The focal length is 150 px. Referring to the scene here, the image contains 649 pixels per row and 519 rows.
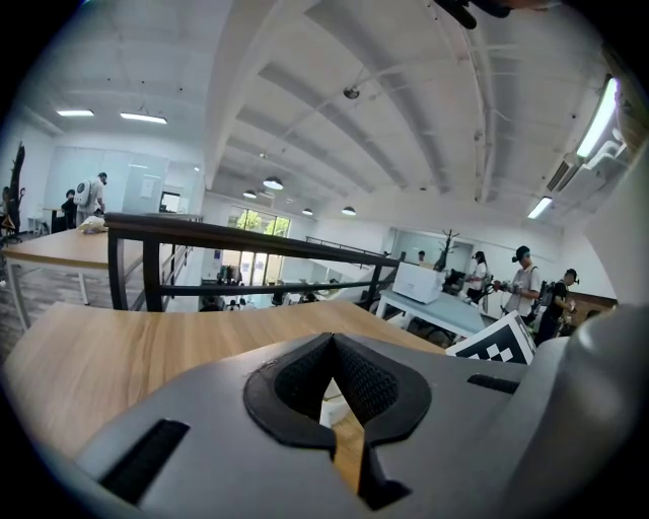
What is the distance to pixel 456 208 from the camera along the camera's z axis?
3.873 meters

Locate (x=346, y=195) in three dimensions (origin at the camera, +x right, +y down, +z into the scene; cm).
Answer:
(81.1, -278.5, 635.4)

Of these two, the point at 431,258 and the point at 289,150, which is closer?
the point at 289,150

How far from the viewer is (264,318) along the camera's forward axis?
46.5cm

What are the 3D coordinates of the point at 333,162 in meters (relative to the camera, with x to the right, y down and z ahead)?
(0.175, -3.085, 4.428)

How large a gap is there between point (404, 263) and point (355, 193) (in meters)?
5.727

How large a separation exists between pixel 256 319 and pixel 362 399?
46.6 centimetres

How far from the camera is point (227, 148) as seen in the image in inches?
146.01

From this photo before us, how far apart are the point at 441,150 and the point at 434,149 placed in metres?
0.164

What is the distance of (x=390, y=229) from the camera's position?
17.677 feet

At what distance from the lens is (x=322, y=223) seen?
23.067 feet

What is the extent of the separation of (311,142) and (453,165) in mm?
3800

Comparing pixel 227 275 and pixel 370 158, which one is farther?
pixel 227 275

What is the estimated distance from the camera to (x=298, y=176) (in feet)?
17.603

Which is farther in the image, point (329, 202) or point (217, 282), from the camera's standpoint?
point (329, 202)

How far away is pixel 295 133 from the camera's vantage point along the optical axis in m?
3.319

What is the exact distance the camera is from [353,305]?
0.759 meters
